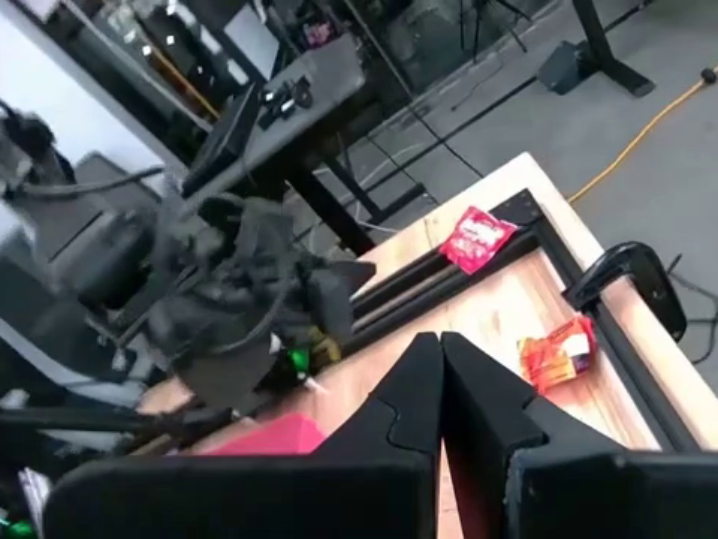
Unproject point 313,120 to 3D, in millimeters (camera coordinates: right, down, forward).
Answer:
(-80, -268, 881)

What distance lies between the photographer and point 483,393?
0.07 m

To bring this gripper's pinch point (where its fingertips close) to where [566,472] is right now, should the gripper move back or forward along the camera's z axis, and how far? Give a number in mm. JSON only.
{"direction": "back", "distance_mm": 64}

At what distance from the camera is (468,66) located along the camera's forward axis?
3.34m

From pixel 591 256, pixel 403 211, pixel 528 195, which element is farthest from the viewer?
pixel 403 211

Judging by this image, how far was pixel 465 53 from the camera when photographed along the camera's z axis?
3.37m

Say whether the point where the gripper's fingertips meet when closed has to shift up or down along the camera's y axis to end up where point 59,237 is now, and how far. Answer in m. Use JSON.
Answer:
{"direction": "up", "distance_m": 0.042}

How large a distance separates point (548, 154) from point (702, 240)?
0.89m

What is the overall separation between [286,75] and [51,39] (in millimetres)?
2922

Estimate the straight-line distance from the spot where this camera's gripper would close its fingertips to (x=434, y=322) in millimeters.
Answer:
430

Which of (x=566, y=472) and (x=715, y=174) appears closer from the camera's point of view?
(x=566, y=472)

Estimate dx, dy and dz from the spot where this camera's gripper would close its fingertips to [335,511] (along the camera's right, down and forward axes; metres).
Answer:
(-0.021, -0.001, -0.073)

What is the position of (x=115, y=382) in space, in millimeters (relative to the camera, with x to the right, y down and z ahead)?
(-875, 409, 1821)

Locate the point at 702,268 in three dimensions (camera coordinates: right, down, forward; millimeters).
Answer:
(957, -2, 1268)

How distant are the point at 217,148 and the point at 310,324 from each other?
27.71 inches

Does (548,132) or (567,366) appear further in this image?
(548,132)

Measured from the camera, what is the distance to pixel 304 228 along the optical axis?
3267mm

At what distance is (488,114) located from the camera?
269.2 cm

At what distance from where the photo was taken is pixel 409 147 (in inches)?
119.25

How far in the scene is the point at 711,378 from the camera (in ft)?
3.54

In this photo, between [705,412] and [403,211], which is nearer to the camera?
[705,412]

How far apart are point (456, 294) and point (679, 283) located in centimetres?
108.5

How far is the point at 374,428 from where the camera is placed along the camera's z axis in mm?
63

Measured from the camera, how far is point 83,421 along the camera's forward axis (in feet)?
2.12

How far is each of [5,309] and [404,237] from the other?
5.033 feet

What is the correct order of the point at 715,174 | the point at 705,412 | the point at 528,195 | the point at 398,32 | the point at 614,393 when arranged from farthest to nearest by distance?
1. the point at 398,32
2. the point at 715,174
3. the point at 528,195
4. the point at 614,393
5. the point at 705,412

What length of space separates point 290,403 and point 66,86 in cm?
346.7
